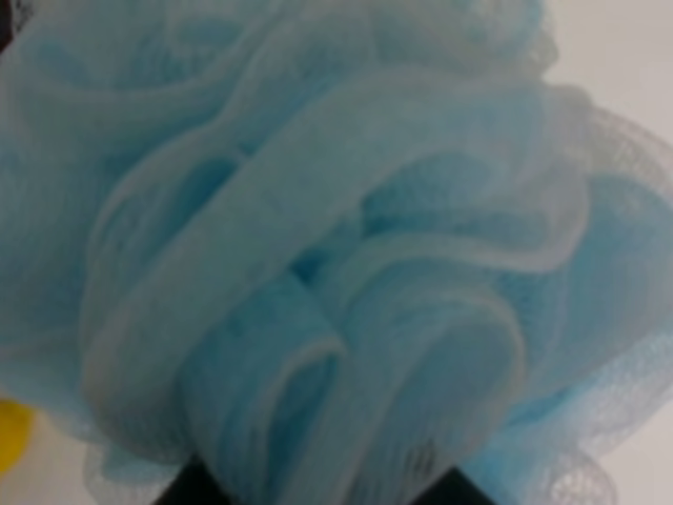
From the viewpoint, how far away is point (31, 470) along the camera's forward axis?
1.073 feet

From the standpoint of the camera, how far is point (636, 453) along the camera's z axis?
322mm

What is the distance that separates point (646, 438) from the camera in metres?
0.320

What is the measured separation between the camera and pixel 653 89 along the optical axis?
0.900 ft

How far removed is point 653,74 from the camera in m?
0.272

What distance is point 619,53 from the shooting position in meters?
0.270
